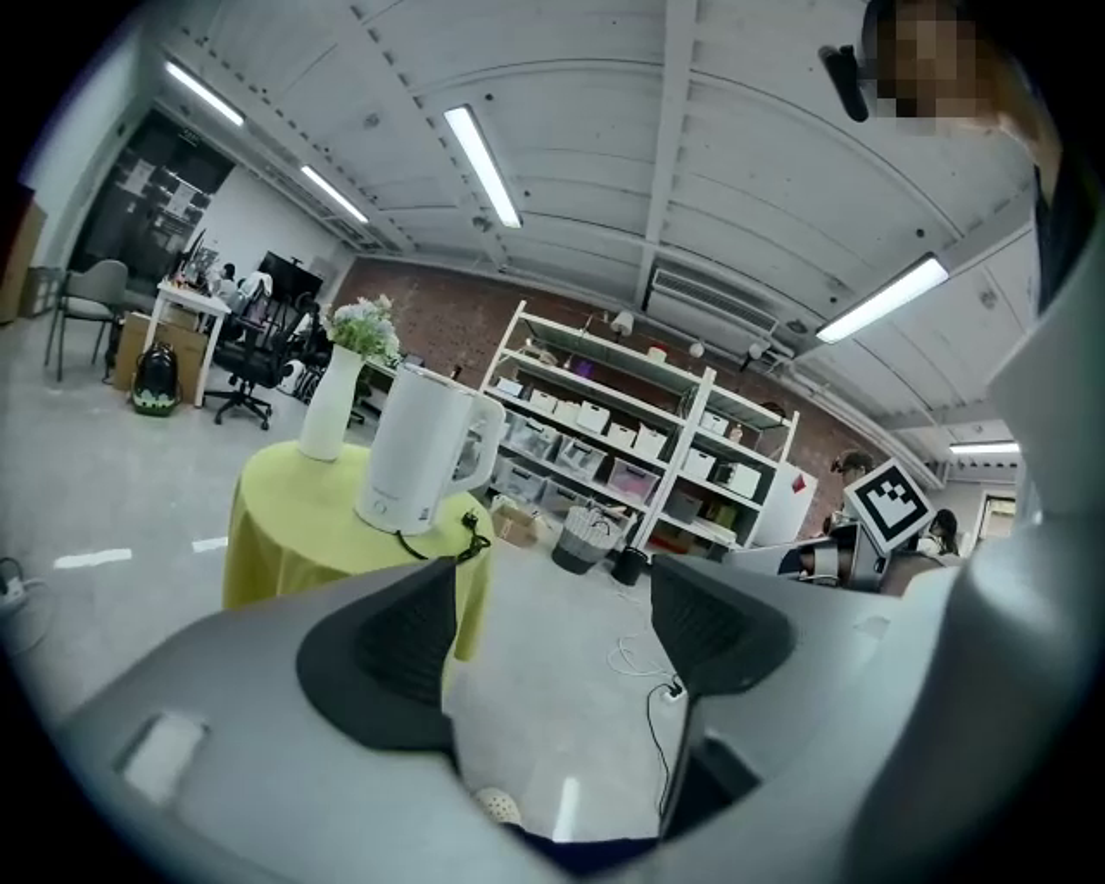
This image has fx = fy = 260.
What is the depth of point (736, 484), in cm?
205.0
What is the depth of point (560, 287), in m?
3.002
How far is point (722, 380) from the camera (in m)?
2.651
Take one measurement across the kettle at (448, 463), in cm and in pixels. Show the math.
Real size ≈ 18.5 cm
Edges: (375, 440), (489, 476)
Apparent size = √((489 − 375)² + (476 − 440)²) = 120 px
